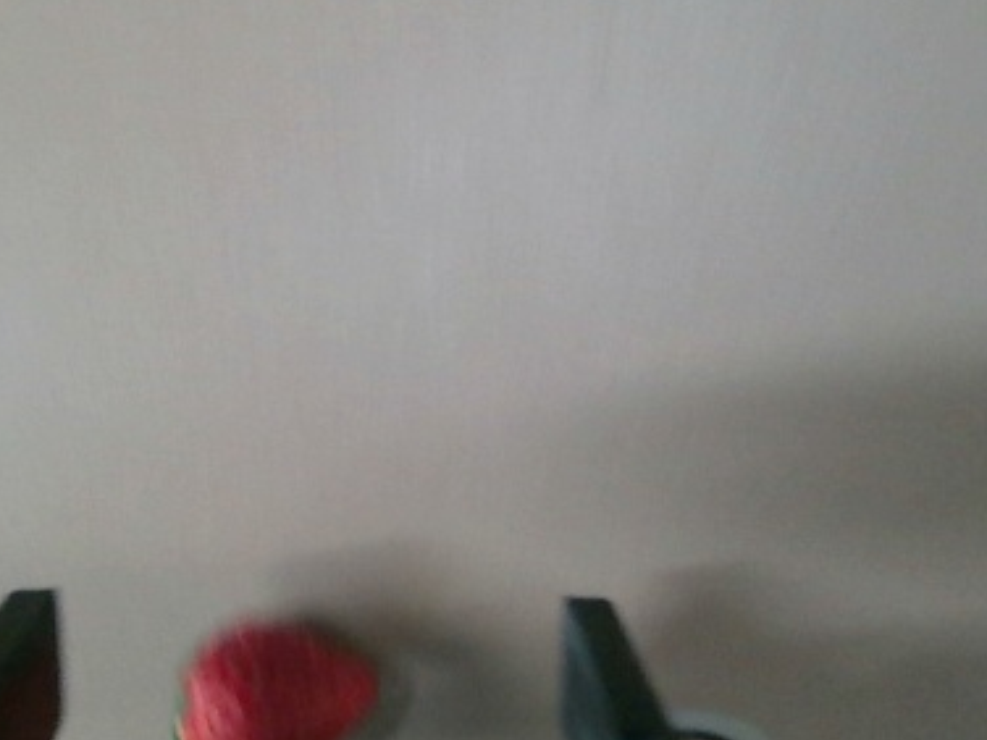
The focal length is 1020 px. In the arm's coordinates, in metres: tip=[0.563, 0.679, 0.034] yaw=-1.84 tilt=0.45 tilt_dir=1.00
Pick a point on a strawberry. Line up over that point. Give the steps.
Strawberry: at (276, 688)
Where the gripper would land: (417, 564)
Offset right in the image ≈ -0.018 m
Offset up in the image ≈ -0.020 m
Image right, in the arm's axes = (cos(yaw), sin(yaw)) = (cos(-1.84), sin(-1.84)) = (-0.266, -0.964)
Image up, in the arm's axes = (-sin(yaw), cos(yaw)) = (0.964, -0.266)
Move = offset right × image right + offset up × image up = -0.018 × (-0.266, -0.964) + (-0.020) × (0.964, -0.266) = (-0.014, 0.023) m
Goal = tip + move = (0.563, 0.679) + (-0.014, 0.023) = (0.549, 0.702) m
Distance to move = √((-0.014)² + 0.023²) = 0.027 m
Already lined up (within 0.02 m)? 0.027 ≥ 0.02, so no
